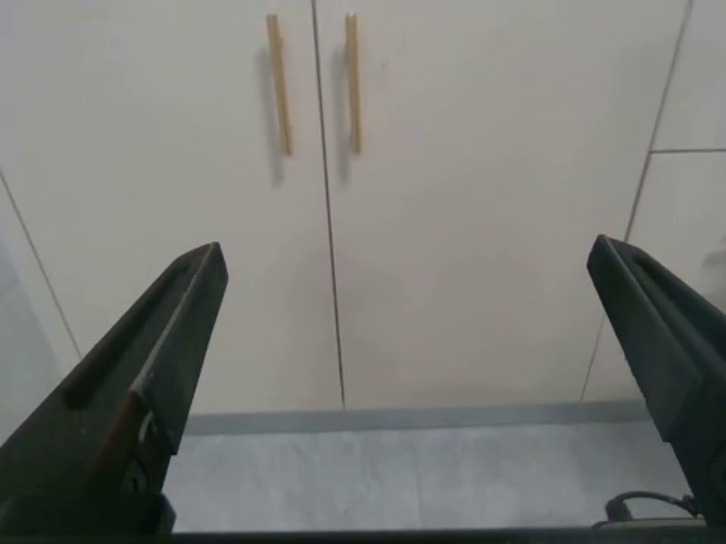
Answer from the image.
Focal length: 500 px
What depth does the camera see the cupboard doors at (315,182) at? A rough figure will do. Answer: 61 cm
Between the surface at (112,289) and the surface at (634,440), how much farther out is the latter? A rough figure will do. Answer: 18 cm
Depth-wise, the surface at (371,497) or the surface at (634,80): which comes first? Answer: the surface at (634,80)
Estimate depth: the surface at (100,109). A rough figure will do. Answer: 56 cm
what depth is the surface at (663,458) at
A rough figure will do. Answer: 84 cm
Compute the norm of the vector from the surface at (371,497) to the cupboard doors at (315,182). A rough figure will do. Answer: 52 cm
